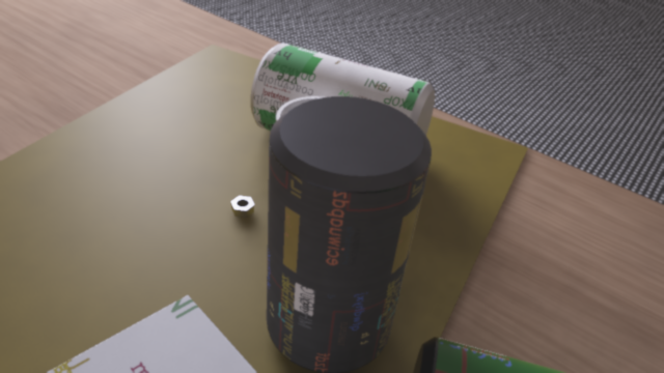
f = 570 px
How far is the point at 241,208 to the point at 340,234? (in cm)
15.5 centimetres

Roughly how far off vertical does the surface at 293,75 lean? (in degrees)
52 degrees

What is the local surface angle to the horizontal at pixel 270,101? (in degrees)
77 degrees

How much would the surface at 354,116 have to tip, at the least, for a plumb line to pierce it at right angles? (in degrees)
0 degrees

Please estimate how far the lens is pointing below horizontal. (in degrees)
38 degrees

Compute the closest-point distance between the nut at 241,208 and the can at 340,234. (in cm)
6.3 centimetres

